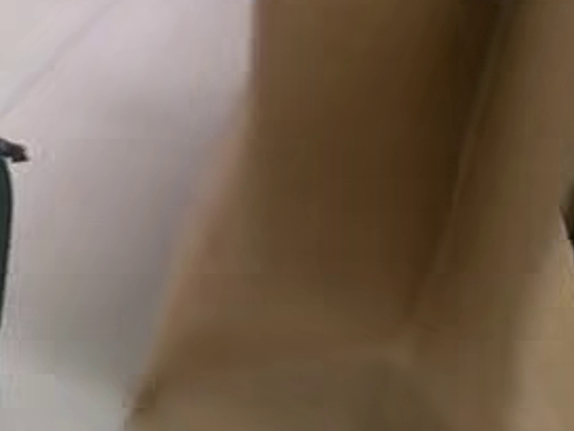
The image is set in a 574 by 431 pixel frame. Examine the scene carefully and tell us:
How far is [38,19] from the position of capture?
0.297m

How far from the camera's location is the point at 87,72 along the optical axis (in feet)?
0.910

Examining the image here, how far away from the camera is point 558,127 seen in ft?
0.296

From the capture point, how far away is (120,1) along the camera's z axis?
31.2cm

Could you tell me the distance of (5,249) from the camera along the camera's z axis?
9.5 centimetres

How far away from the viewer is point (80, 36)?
0.957 feet
